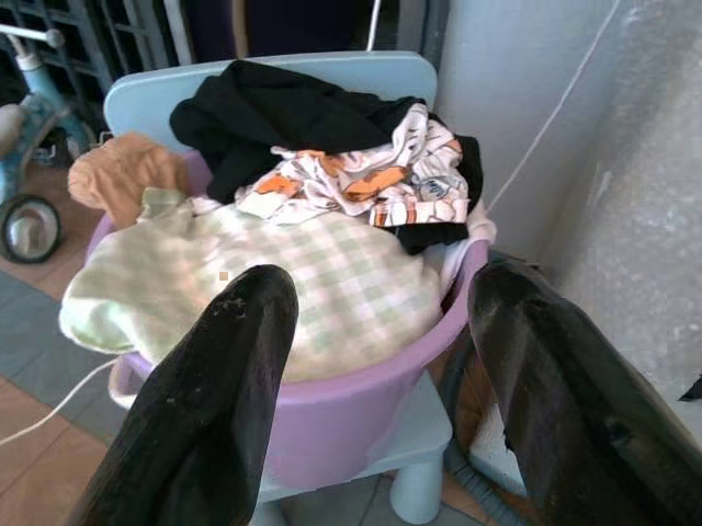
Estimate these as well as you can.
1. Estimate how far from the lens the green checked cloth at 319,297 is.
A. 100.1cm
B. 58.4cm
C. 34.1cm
C. 34.1cm
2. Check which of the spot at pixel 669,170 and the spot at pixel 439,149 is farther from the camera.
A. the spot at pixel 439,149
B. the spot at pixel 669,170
A. the spot at pixel 439,149
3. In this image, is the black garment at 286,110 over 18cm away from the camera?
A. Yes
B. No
A. Yes
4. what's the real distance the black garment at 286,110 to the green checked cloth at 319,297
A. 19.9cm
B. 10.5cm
A. 19.9cm
